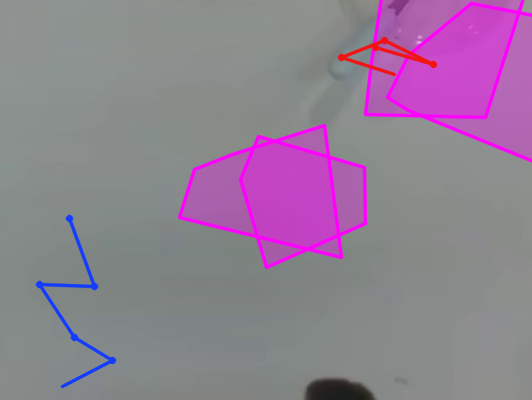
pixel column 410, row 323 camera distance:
48.6 centimeters
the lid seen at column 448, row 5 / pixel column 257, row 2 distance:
10.2 centimeters
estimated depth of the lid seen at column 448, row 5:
56.6 centimeters
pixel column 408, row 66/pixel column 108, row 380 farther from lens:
pixel column 408, row 66
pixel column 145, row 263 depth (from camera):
49.4 centimeters
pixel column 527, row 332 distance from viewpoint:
48.7 centimeters
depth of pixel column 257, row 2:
56.4 centimeters
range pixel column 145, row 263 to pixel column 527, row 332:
18.0 centimeters
